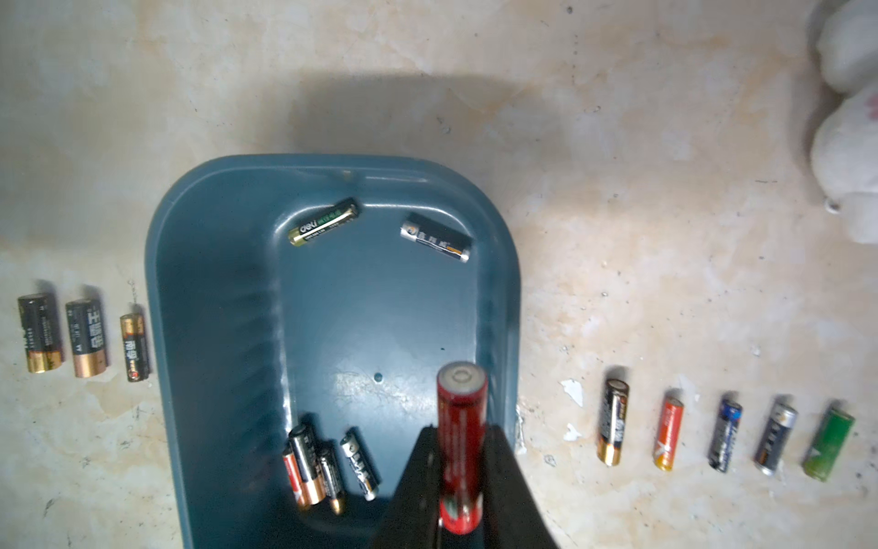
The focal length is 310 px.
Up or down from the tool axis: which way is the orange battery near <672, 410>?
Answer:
Go down.
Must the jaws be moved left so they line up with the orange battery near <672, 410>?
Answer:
No.
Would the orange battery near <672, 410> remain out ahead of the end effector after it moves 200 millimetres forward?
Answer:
No.
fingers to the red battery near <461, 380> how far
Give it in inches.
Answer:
1.2 inches from the fingertips.
